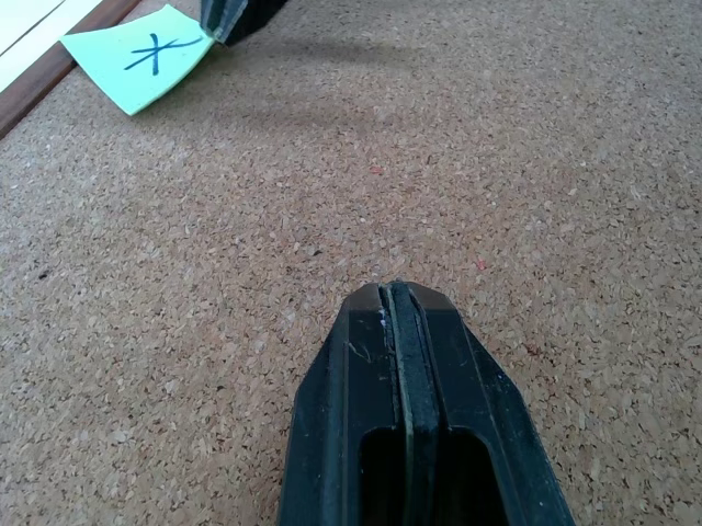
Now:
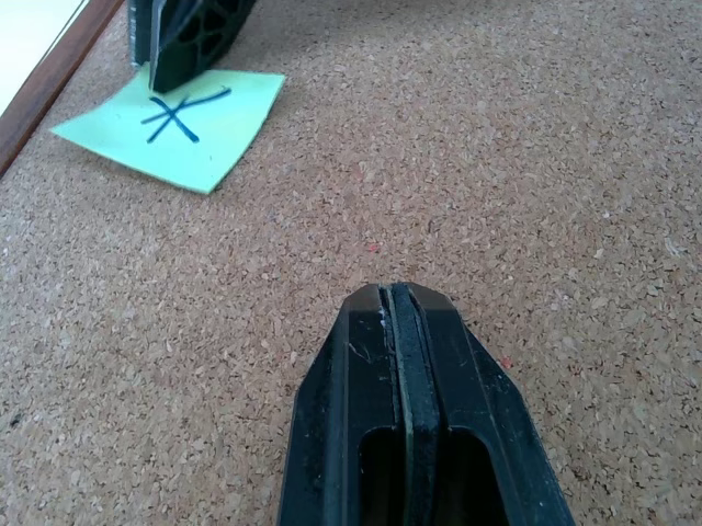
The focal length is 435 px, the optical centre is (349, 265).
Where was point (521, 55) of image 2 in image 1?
[528, 38]
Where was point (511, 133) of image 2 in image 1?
[510, 96]
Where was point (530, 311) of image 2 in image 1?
[507, 229]
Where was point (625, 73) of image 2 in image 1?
[616, 60]
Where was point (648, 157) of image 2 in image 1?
[626, 124]
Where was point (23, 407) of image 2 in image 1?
[51, 266]
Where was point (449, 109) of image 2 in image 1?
[458, 73]
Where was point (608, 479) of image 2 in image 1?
[556, 356]
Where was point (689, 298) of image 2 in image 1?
[645, 231]
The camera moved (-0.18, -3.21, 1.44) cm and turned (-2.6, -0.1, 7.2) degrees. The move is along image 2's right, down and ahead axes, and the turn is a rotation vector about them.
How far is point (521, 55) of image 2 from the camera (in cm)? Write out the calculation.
Same point in image 1: (528, 38)
Lens distortion: small
Corrected for the turn = (528, 38) rotated by (2.6, 0.1, -7.2) degrees = (502, -9)
Parallax in y = -9 - 55 = -64 px
Pixels from centre = -9 - 265 = -274 px
Depth = (focal length × move down - pixels from centre × move ahead) / parallax = (435 × (-3.21) - (-274) × 1.44) / (-64) = (-1396.35 - (-394.56)) / (-64) = -1001.79 / (-64) = 15.7 cm
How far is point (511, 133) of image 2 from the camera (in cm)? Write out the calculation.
Same point in image 1: (510, 96)
Lens distortion: small
Corrected for the turn = (510, 96) rotated by (2.6, 0.1, -7.2) degrees = (490, 53)
Parallax in y = 53 - 133 = -80 px
Pixels from centre = 53 - 265 = -212 px
Depth = (focal length × move down - pixels from centre × move ahead) / parallax = (435 × (-3.21) - (-212) × 1.44) / (-80) = (-1396.35 - (-305.28)) / (-80) = -1091.07 / (-80) = 13.6 cm
